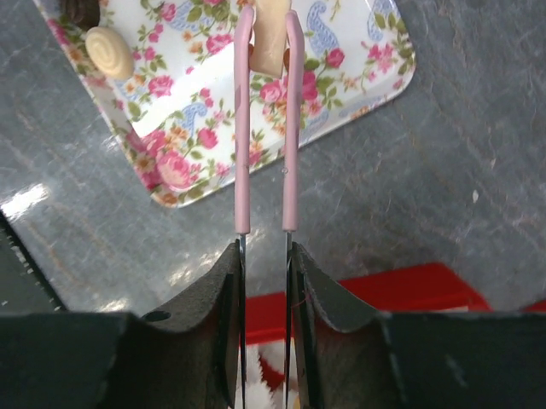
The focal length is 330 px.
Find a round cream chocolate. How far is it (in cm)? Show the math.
Position in the image: (108, 51)
Endpoints: (95, 63), (125, 43)
Span in the image = √((125 − 95)² + (63 − 43)²) = 36 px
Real span ≈ 2.6 cm
Distance = focal length × real span ÷ span in the image = 330 × 2.6 ÷ 36 = 23.8 cm
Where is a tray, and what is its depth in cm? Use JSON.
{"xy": [359, 66], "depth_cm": 23.6}
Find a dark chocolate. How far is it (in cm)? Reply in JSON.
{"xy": [84, 17], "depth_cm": 23.0}
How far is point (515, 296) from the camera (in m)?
0.269
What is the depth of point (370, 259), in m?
0.270
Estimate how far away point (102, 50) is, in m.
0.231
